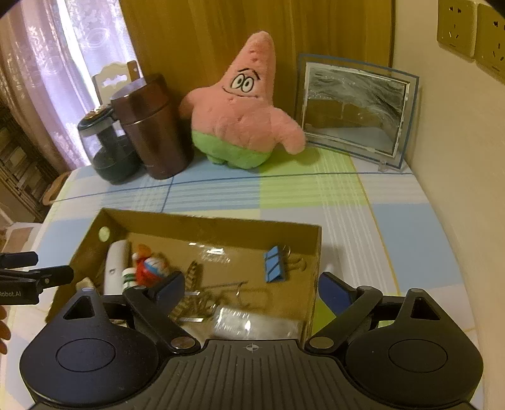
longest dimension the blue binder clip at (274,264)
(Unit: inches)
About 1.7in
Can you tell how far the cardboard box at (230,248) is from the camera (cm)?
About 32.1cm
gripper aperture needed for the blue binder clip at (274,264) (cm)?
About 2.5cm
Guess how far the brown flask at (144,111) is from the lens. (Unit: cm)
About 34.5cm
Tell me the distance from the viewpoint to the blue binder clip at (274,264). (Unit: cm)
About 27.9cm
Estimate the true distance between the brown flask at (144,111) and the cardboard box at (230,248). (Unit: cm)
About 27.2cm
